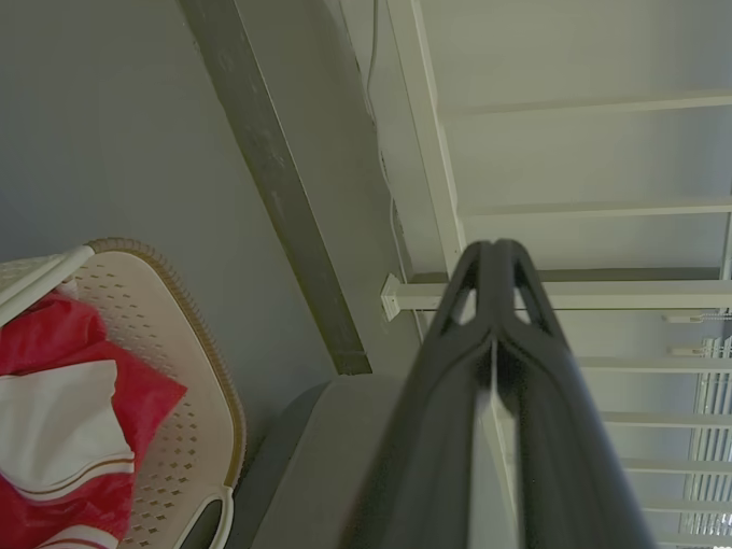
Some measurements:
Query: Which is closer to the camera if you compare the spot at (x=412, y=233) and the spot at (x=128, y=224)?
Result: the spot at (x=128, y=224)
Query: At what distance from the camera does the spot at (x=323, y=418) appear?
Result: 74.8cm
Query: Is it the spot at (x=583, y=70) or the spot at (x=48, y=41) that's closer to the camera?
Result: the spot at (x=48, y=41)
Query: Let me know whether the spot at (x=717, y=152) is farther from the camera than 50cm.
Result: yep
